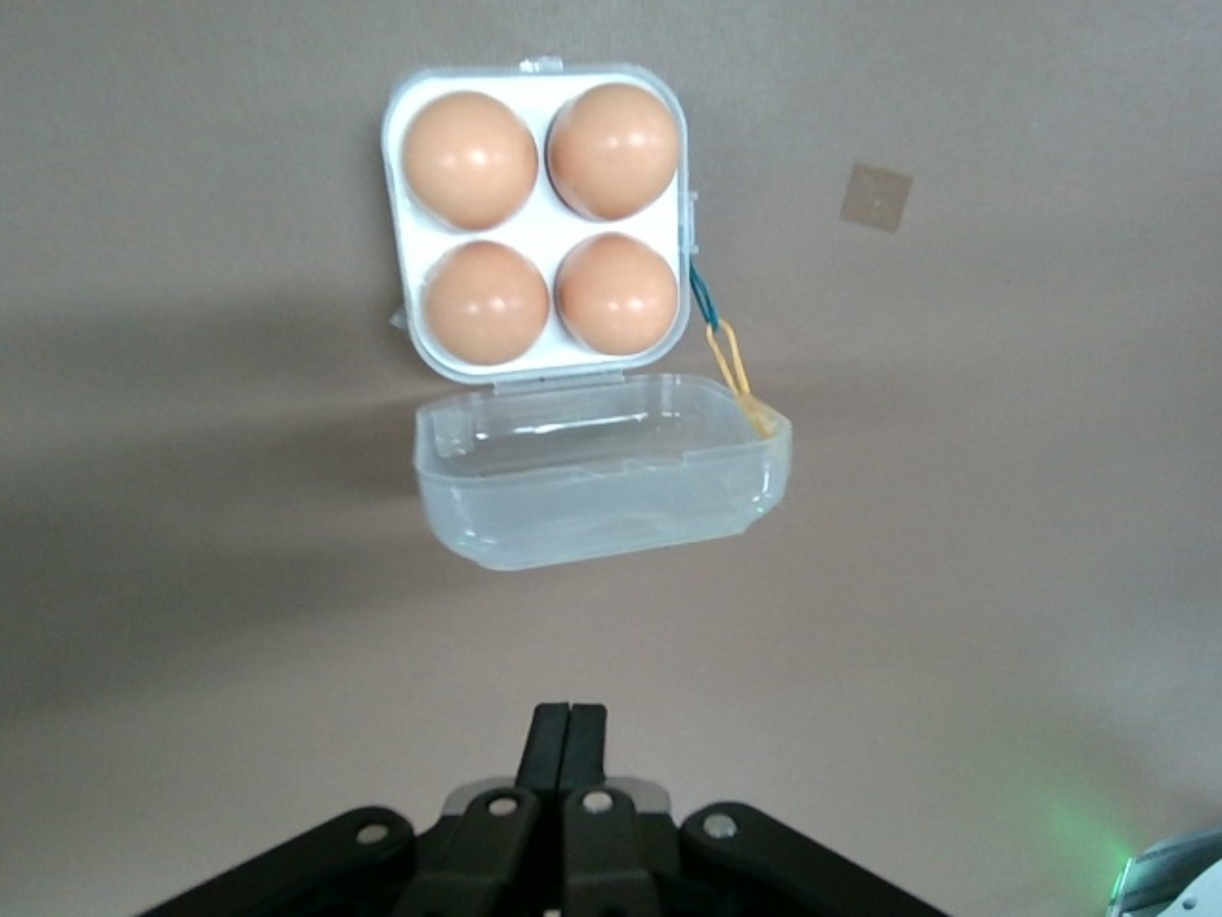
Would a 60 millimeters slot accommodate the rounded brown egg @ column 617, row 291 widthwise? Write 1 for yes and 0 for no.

1

